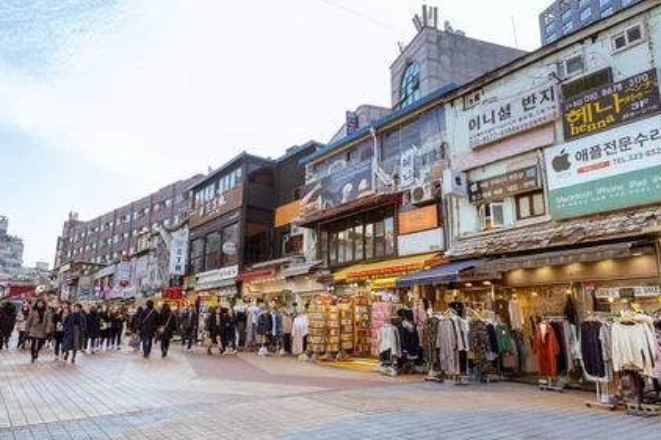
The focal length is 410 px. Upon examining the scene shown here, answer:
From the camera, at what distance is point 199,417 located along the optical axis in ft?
20.9

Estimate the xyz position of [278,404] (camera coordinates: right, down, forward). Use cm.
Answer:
(-97, 337, 736)

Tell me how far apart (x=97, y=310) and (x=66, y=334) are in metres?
4.98

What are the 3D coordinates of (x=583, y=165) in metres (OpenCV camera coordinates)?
(6.84, -1.47, 11.52)

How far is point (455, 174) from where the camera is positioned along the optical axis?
14.5m

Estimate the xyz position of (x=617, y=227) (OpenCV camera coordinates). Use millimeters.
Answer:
(6766, 199, 10017)

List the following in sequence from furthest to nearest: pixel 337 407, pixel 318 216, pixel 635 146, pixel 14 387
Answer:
pixel 318 216 > pixel 635 146 > pixel 14 387 > pixel 337 407

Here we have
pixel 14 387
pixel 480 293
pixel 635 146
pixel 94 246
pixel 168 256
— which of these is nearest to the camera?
pixel 14 387

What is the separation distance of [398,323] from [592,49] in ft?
31.7

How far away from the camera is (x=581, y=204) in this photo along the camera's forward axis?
1134 centimetres

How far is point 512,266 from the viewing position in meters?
11.0

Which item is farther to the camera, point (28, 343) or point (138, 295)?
point (138, 295)

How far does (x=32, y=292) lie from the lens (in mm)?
48720

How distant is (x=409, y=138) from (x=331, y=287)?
7801 mm

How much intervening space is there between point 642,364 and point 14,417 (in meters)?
10.7

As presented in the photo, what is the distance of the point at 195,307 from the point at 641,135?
61.3ft

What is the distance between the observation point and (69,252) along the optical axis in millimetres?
69912

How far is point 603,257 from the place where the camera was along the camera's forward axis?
31.6 ft

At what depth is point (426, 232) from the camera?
15508mm

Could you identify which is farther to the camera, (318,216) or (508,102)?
(318,216)

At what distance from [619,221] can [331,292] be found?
482 inches

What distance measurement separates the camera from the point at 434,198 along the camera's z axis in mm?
15305

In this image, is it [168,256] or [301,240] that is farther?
[168,256]
